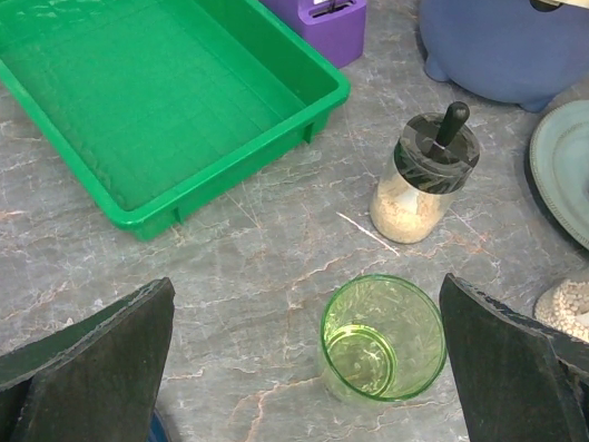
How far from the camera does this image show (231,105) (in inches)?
19.55

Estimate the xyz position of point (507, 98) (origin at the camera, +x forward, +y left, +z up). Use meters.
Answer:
(0.512, -0.231, 0.133)

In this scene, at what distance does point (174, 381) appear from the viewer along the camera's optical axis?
14.35 inches

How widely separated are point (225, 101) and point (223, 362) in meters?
0.264

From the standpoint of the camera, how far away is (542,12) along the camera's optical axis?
0.405 meters

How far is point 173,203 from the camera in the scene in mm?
372

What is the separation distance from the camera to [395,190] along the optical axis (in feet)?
1.280

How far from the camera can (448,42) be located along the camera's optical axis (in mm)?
491

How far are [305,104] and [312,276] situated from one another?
0.189 m

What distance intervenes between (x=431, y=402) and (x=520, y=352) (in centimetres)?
31.1

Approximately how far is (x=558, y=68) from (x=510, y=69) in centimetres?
4.5

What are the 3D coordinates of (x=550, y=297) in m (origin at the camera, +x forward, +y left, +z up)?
(0.412, -0.226, -0.068)

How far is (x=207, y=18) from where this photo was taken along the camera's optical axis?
1.818 ft

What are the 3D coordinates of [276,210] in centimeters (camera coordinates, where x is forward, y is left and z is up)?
(44.5, 1.6, 0.9)

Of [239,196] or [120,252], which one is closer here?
[120,252]

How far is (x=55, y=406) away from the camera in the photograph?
0.080 m

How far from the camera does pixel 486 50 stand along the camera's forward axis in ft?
1.521

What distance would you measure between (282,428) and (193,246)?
167 millimetres

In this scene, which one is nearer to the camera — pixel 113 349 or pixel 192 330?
pixel 113 349

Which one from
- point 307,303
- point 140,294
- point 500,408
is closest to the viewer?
point 500,408

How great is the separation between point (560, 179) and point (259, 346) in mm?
347

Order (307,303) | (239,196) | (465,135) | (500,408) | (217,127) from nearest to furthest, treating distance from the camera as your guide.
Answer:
(500,408) < (465,135) < (307,303) < (239,196) < (217,127)

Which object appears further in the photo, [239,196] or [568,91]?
[568,91]
